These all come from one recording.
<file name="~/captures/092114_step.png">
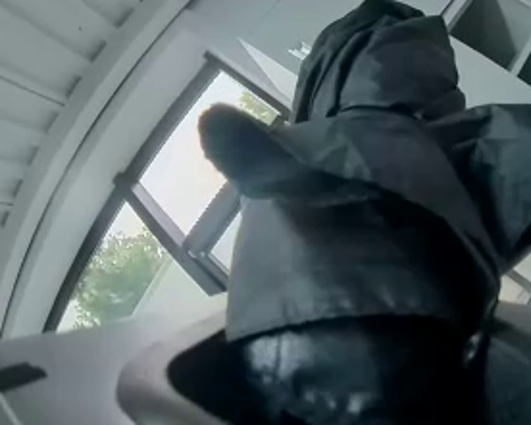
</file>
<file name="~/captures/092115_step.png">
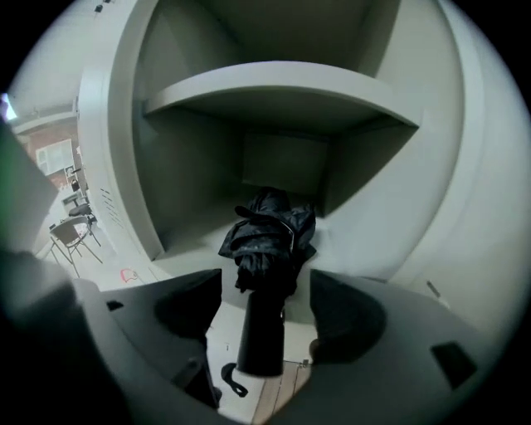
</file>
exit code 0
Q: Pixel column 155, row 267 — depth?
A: I'd say 0.4 ft.
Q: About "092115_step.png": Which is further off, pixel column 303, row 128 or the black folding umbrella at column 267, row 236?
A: The more distant is pixel column 303, row 128.
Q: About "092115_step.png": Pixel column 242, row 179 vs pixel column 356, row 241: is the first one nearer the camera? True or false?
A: false
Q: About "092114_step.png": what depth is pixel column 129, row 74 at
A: 4.9 ft.
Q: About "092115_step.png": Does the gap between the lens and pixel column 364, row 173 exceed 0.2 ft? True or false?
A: true
